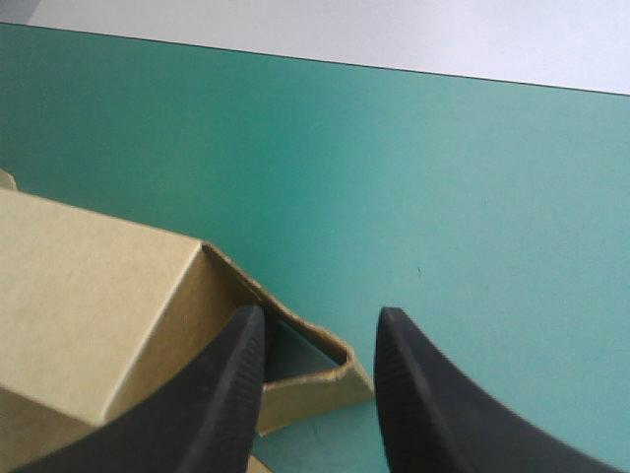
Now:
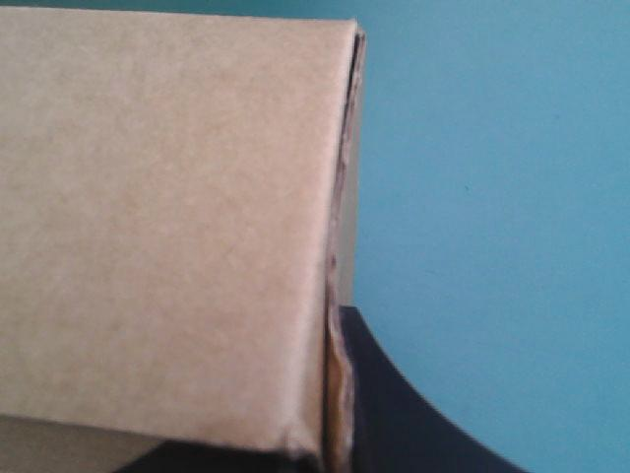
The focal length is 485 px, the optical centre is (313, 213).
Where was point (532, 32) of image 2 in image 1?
[464, 141]
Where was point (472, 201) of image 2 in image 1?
[426, 281]
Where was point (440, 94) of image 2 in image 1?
[395, 198]
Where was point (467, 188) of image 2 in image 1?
[421, 271]
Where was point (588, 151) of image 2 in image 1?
[517, 231]
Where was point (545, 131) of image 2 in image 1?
[481, 219]
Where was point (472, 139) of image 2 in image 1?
[423, 231]
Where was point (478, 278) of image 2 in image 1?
[436, 343]
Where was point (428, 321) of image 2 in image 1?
hidden
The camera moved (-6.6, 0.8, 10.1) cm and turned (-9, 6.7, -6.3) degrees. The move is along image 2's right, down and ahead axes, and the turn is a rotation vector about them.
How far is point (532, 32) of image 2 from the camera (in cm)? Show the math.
Same point in image 1: (464, 141)
Lens distortion: small
Corrected for the turn = (464, 141) rotated by (9, -6.7, 6.3) degrees = (419, 78)
Shift in x = 419 - 532 = -113 px
Pixels from centre = 419 - 313 = 106 px
Depth = (focal length * move right - pixels from centre * move ahead) / shift = (485 * (-6.6) - 106 * 10.1) / (-113) = (-3201 - 1070.6) / (-113) = -4271.6 / (-113) = 37.8 cm
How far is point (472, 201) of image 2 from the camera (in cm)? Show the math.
Same point in image 1: (426, 281)
Lens distortion: small
Corrected for the turn = (426, 281) rotated by (9, -6.7, 6.3) degrees = (363, 212)
Shift in x = 363 - 472 = -109 px
Pixels from centre = 363 - 313 = 50 px
Depth = (focal length * move right - pixels from centre * move ahead) / shift = (485 * (-6.6) - 50 * 10.1) / (-109) = (-3201 - 505) / (-109) = -3706 / (-109) = 34.0 cm
